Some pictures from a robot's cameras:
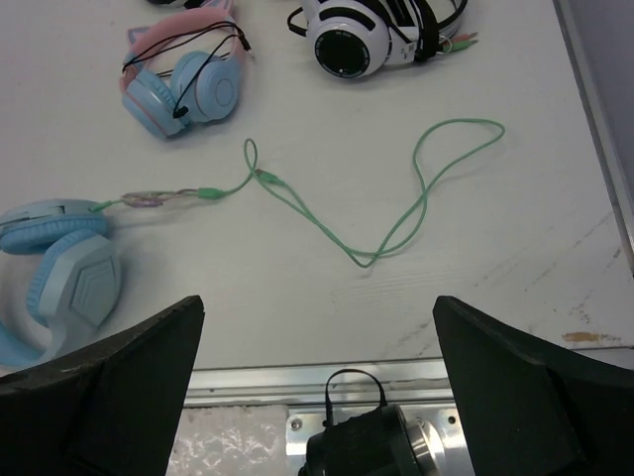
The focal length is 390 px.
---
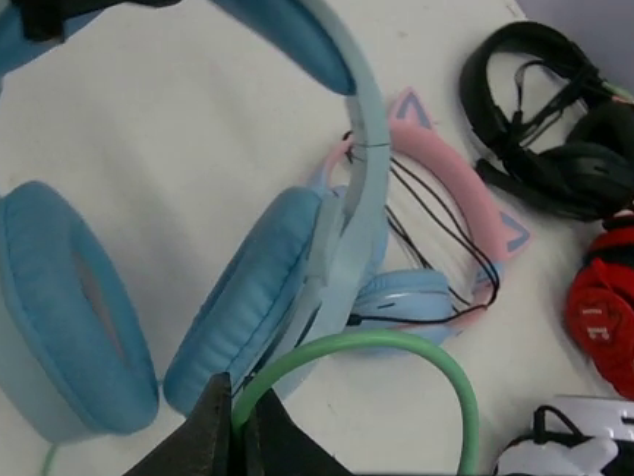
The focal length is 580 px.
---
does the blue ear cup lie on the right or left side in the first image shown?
Left
